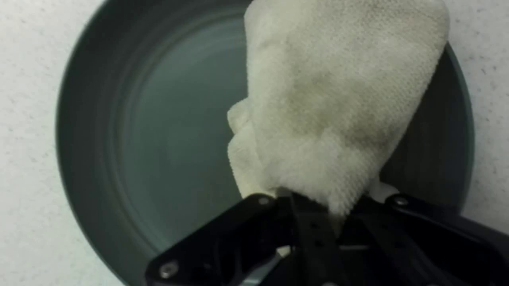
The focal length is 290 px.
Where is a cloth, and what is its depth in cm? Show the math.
Location: (343, 54)
Opposite edges: (247, 83), (414, 111)
Span in pixels = √((414 − 247)² + (111 − 83)²) = 169 px
Physical span ≈ 7.7 cm
Depth = focal length × physical span / span in pixels = 290 × 7.7 / 169 = 13.2 cm
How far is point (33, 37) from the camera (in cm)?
22.0
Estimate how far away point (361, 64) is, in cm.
13.0
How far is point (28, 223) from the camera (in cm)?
25.4
